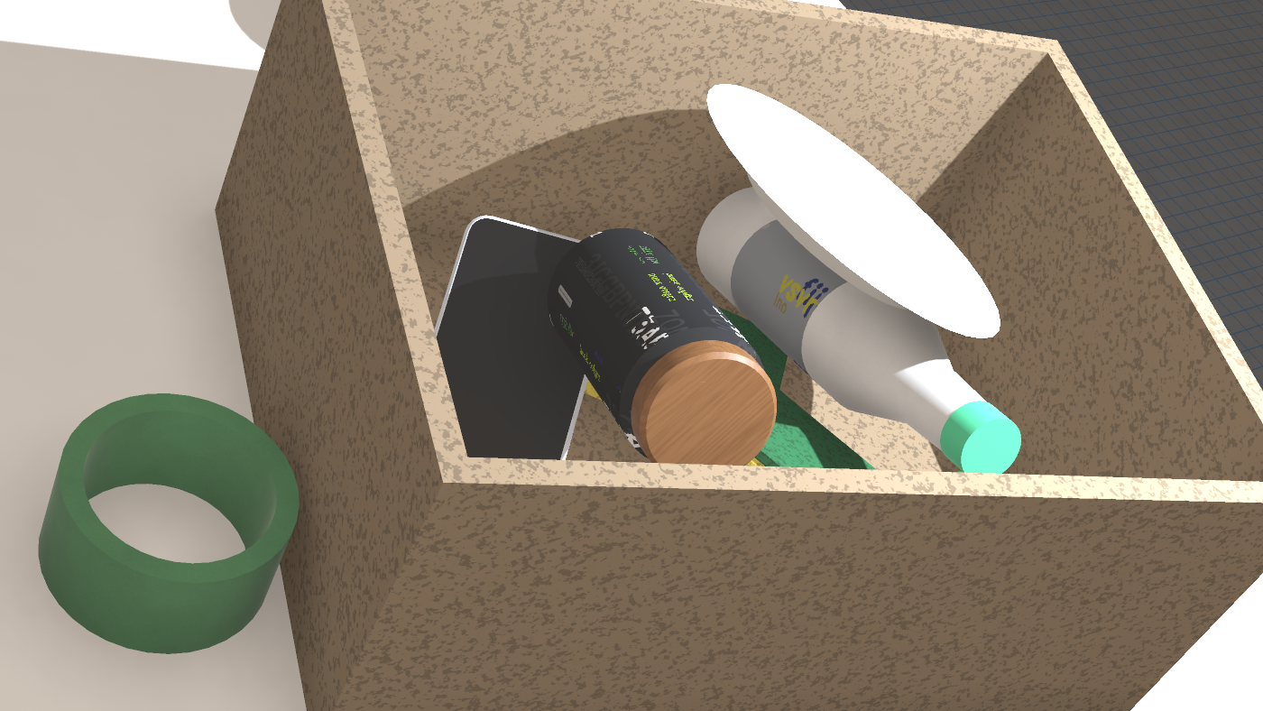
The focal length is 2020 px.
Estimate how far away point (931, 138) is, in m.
1.052
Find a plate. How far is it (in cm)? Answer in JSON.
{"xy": [851, 213], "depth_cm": 95.8}
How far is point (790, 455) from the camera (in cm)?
90.0
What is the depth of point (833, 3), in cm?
131.4
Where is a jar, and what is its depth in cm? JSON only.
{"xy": [660, 352], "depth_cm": 78.0}
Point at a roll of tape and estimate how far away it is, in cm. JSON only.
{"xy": [190, 463], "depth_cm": 84.0}
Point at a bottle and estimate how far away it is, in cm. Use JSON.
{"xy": [849, 337], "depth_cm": 91.6}
